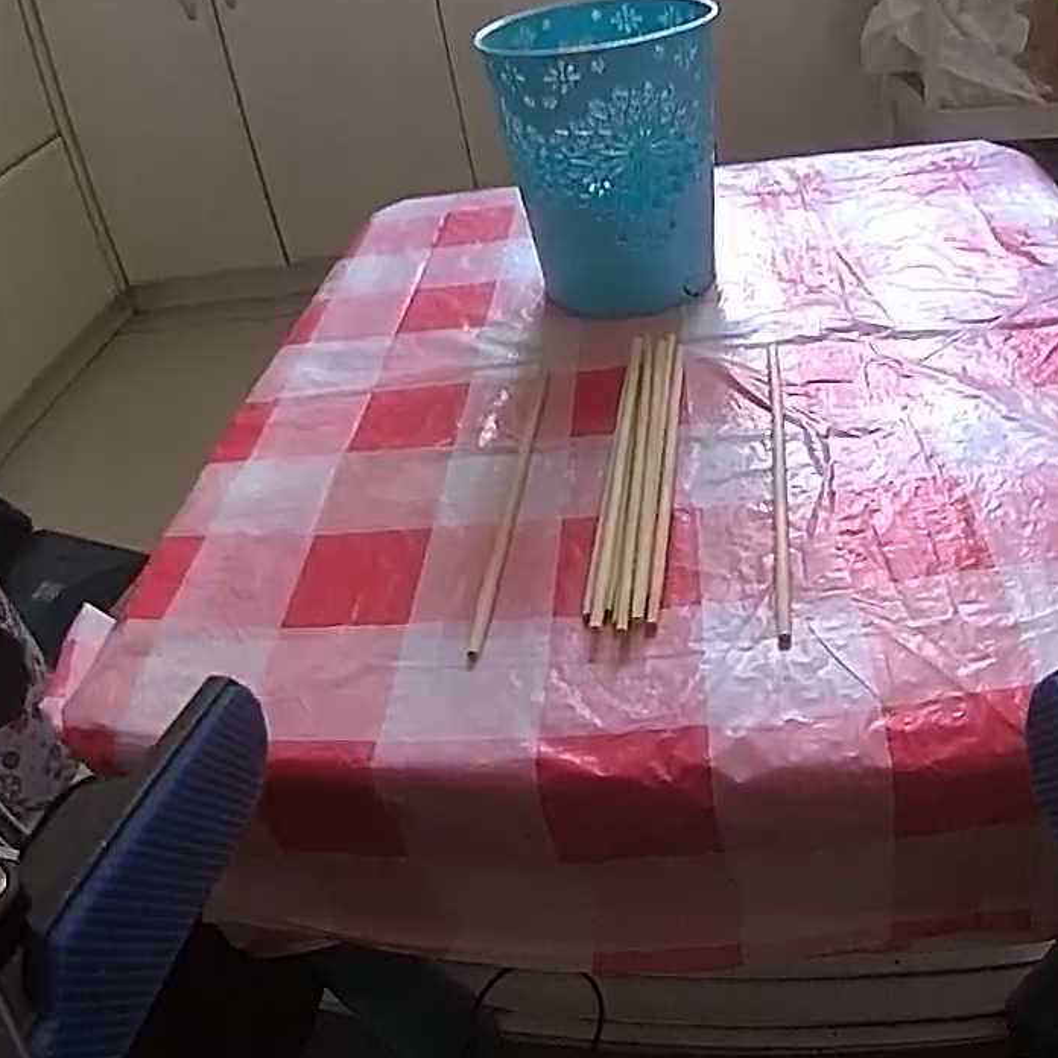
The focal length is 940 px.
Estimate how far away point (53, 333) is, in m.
1.398
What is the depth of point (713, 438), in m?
0.425
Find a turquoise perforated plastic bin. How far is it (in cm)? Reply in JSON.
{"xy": [619, 154], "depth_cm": 46.2}
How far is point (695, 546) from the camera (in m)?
0.368
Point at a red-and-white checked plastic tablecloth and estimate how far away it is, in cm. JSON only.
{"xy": [1022, 503], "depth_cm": 35.7}
